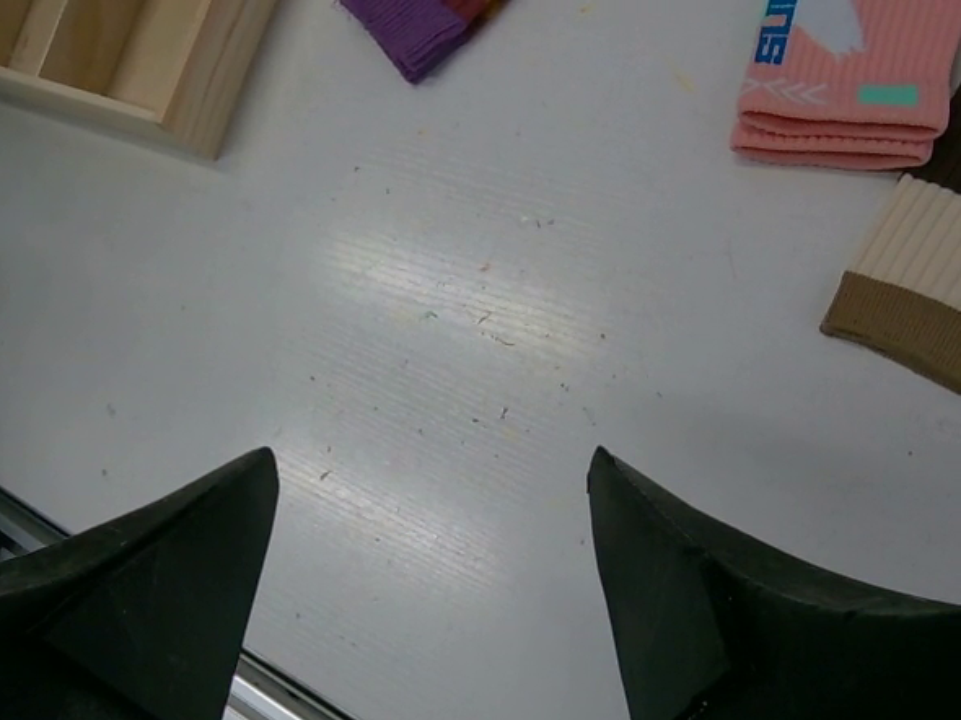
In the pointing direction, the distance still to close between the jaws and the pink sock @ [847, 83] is two hundred one millimetres.
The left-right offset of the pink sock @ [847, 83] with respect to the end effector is one hundred seventy-seven millimetres to the right.
